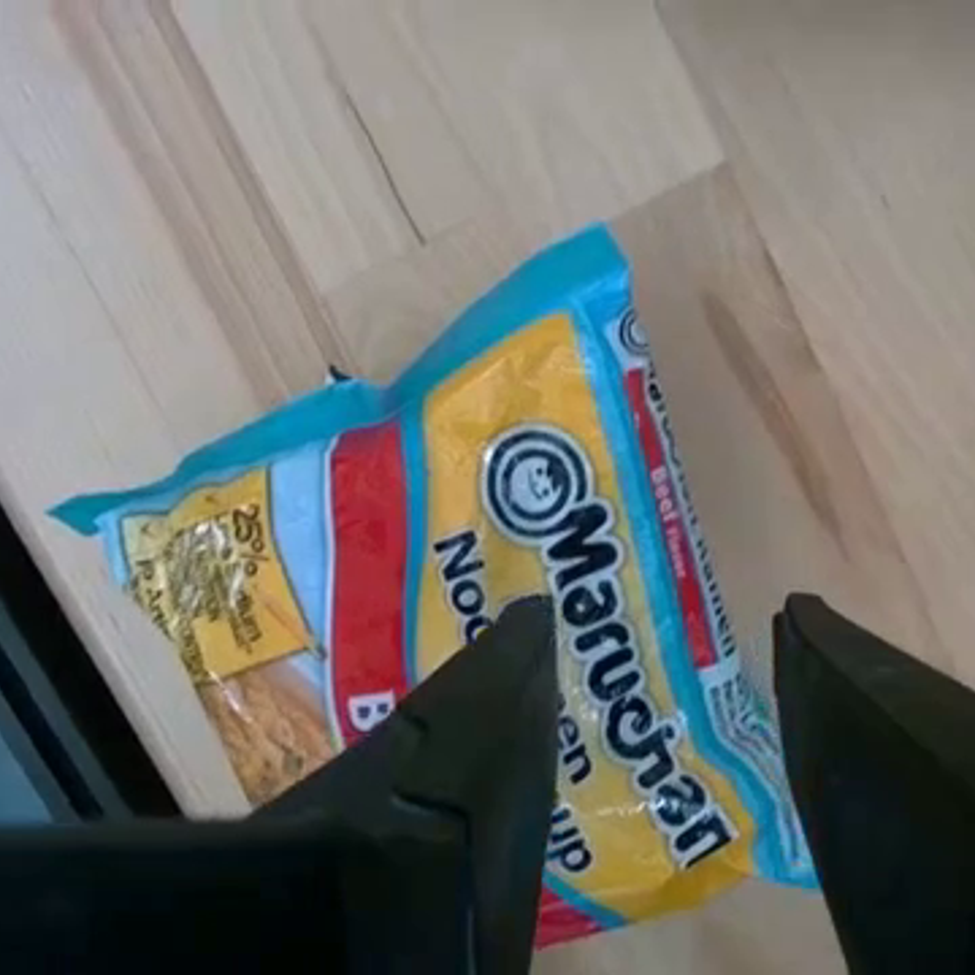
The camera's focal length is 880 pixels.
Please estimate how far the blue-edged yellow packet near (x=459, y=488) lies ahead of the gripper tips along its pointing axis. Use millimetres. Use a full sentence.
The forward distance from the fingertips along the tool axis to the blue-edged yellow packet near (x=459, y=488) is 59 millimetres.
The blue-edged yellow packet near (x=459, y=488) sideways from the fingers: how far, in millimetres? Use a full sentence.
To be in line with the blue-edged yellow packet near (x=459, y=488), the fingertips should slide 38 millimetres to the left.
